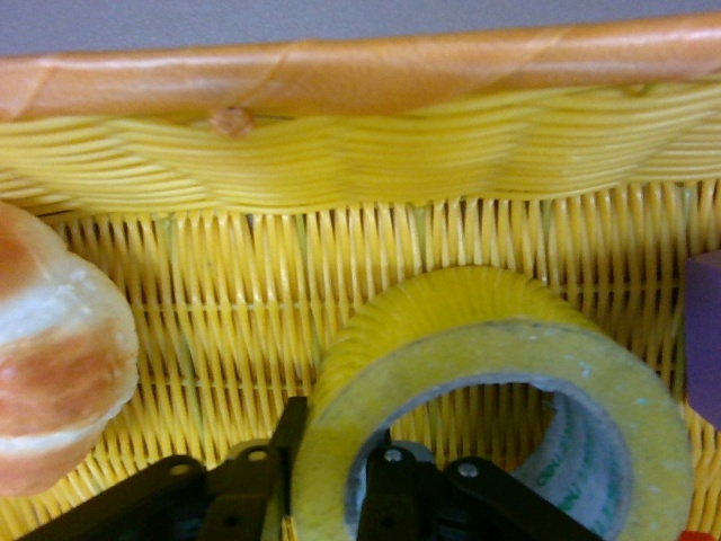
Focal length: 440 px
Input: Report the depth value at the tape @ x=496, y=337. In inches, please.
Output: 4.2 in
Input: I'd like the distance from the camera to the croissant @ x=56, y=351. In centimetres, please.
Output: 11.6 cm
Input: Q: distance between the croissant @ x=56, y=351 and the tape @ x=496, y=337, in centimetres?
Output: 11.6 cm
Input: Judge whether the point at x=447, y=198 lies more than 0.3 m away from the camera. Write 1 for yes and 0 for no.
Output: 0
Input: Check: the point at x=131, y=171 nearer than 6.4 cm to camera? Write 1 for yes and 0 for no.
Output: 0
